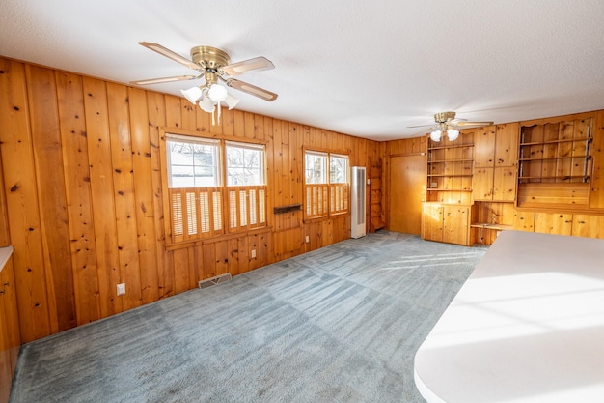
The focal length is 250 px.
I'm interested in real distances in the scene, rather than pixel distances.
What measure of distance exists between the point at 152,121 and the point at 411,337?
3.43 metres

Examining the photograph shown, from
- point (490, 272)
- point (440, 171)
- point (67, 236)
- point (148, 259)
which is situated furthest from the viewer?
point (440, 171)

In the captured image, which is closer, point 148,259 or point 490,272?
point 490,272

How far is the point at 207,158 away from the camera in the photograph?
3.35 meters

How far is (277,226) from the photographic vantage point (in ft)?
13.9

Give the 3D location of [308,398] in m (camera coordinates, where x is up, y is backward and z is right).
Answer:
(-1.26, -1.63, 0.04)

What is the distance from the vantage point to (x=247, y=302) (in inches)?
114

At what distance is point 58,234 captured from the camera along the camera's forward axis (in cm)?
236

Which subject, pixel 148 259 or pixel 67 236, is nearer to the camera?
pixel 67 236

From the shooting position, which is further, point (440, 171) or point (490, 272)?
point (440, 171)

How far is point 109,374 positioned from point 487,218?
633cm

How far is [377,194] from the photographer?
6.53 meters

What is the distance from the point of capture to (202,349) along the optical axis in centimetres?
212

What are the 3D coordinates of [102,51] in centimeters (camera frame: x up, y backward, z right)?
(118, -199, -157)

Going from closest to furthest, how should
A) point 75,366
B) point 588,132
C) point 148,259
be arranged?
point 75,366
point 148,259
point 588,132

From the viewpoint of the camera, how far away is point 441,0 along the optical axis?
4.72 feet

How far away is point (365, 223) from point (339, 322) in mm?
3818

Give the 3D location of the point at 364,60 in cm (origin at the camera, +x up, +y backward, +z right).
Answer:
(120, -214, 53)

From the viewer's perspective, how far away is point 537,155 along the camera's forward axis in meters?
4.63

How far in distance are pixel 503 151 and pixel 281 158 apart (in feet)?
13.8

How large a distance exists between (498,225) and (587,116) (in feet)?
7.16

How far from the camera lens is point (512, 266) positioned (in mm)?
1528

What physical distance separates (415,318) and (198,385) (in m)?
1.99
